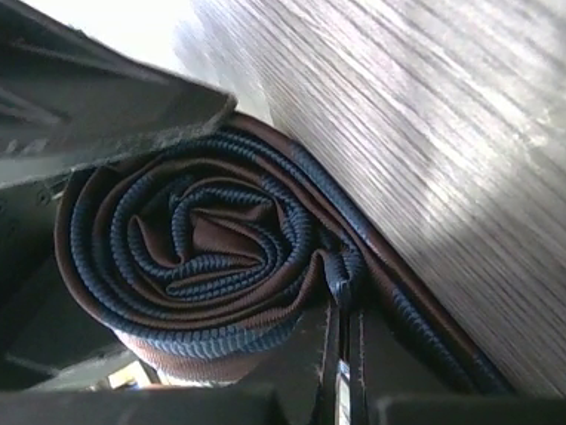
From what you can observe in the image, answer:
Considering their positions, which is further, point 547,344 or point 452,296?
point 452,296

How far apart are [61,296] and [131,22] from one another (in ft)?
0.439

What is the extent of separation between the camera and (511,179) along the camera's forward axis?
6.4cm

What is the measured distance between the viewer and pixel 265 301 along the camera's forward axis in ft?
0.423

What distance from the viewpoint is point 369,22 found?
7.4 cm

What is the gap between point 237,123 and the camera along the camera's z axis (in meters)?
0.144

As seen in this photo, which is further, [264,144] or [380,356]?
[264,144]

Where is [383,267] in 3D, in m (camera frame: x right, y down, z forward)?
(0.021, 0.011, 0.118)

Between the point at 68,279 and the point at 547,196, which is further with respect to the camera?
the point at 68,279

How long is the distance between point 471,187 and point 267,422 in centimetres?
4.7

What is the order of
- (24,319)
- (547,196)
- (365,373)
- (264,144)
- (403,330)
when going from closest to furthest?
(547,196) < (365,373) < (403,330) < (264,144) < (24,319)

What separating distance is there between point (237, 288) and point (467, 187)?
72 millimetres

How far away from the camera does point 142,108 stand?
0.435 feet

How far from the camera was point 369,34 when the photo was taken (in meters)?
0.076

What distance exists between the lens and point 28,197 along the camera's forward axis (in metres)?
0.200

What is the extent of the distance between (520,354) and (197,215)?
0.084 meters

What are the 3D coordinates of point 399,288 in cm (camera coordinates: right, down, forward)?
(2.4, 1.5, 11.6)

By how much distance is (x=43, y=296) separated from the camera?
0.200 metres

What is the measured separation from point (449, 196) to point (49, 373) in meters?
0.145

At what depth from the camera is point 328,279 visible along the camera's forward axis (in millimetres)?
124

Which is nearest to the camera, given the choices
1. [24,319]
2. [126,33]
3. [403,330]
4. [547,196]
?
[547,196]

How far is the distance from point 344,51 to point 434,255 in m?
0.038

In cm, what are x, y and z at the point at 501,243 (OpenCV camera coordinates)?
(2.9, 0.4, 7.5)
